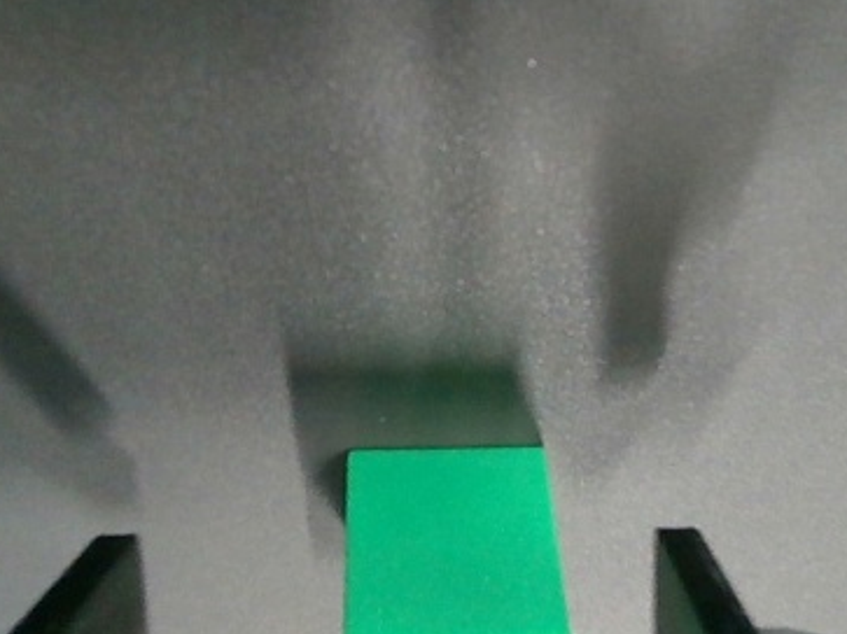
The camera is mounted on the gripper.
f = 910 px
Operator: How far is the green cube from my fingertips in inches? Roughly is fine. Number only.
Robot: 1
